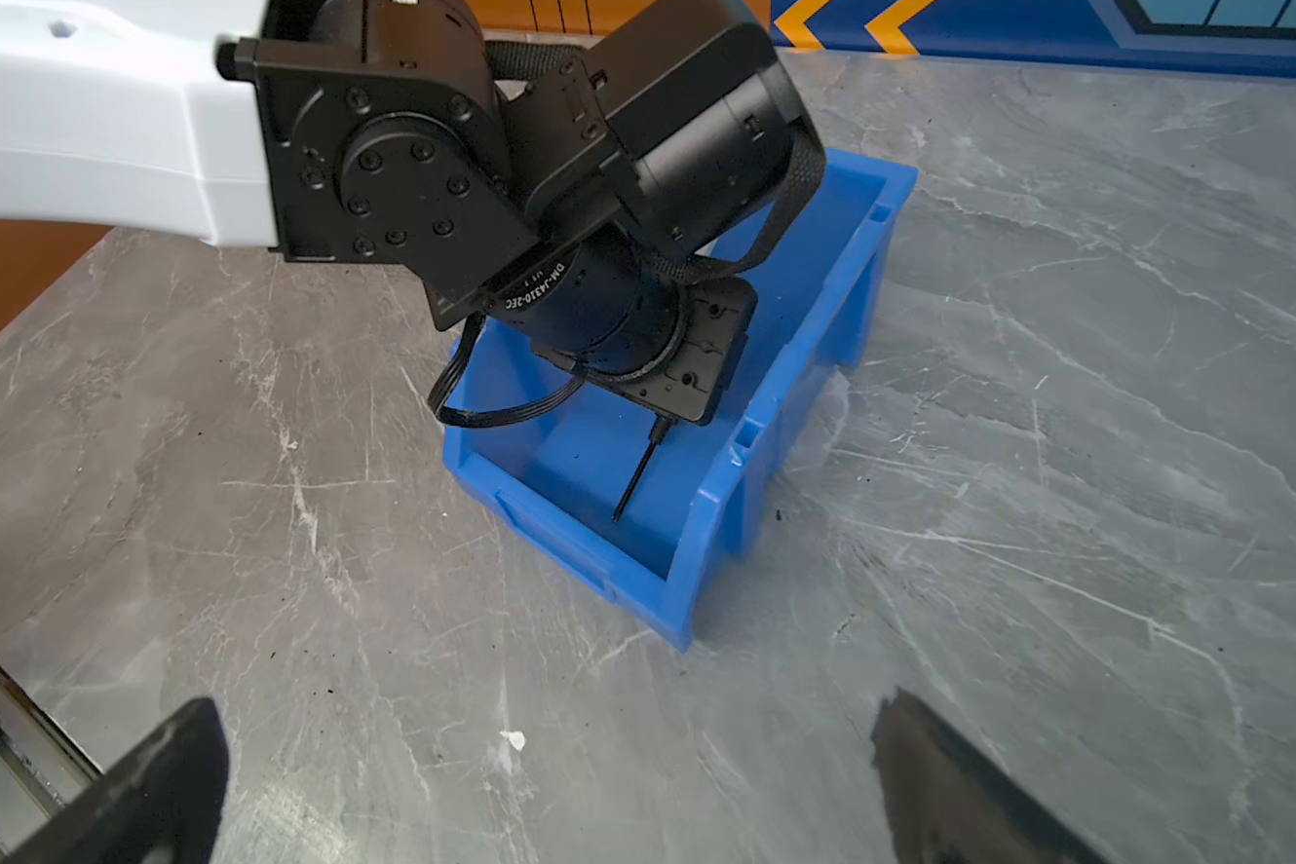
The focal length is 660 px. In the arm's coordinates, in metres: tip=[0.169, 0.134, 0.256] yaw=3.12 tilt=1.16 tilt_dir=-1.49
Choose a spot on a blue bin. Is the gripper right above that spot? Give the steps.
Blue bin: at (549, 469)
Going straight down, the gripper lands at: (679, 853)
Error right in the image ≈ -0.056 m
Error up in the image ≈ 0.181 m
Image right, in the arm's axes = (cos(yaw), sin(yaw)) = (cos(3.12), sin(3.12)) = (-1.000, 0.022)
Image up, in the arm's axes = (-sin(yaw), cos(yaw)) = (-0.022, -1.000)
Move = error right × image right + error up × image up = -0.056 × (-1.000, 0.022) + 0.181 × (-0.022, -1.000) = (0.052, -0.182) m
Goal = tip + move = (0.169, 0.134) + (0.052, -0.182) = (0.221, -0.048) m
Distance to move = √(0.052² + (-0.182)²) = 0.189 m
Lined up (within 0.02 m)? 0.189 ≥ 0.02, so no
